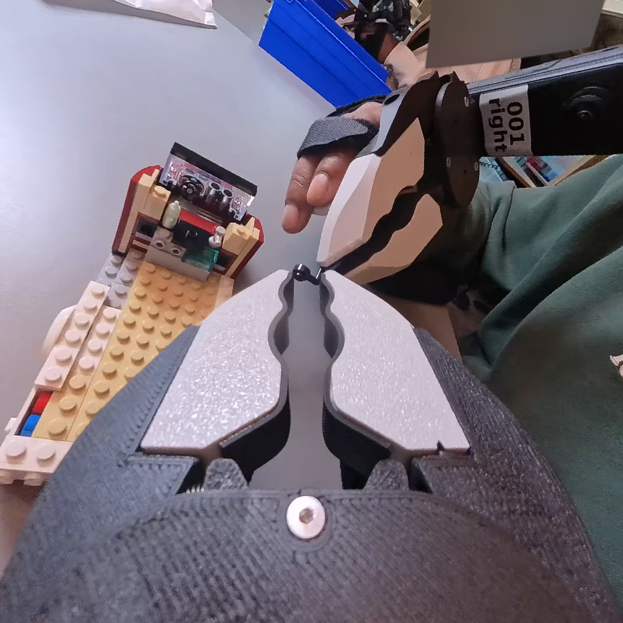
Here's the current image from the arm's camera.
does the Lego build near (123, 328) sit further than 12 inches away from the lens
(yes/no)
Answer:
no
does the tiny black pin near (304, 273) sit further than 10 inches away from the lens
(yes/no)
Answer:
no
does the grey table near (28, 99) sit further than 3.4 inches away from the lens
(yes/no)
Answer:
yes
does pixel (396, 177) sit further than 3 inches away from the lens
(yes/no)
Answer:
yes
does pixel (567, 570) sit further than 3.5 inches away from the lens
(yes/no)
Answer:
no
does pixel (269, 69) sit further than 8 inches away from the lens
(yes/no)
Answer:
yes
